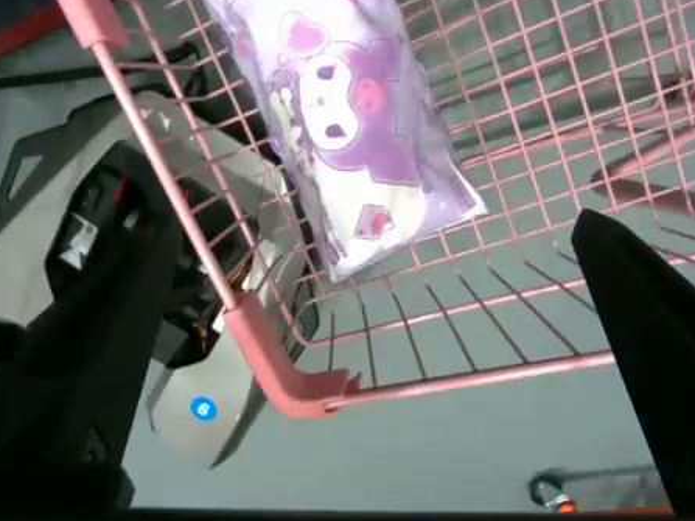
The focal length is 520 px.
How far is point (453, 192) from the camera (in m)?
0.275
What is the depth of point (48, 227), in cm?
86.9
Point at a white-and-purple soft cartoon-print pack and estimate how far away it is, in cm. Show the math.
Position in the image: (311, 20)
Endpoints: (267, 121), (411, 54)
Size in the image = sqrt((411 - 267)**2 + (121 - 54)**2) = 159 px
Actual size ~ 8.3 cm
Depth = focal length * actual size / size in the image = 520 * 8.3 / 159 = 27.1 cm
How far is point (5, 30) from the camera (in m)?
0.900
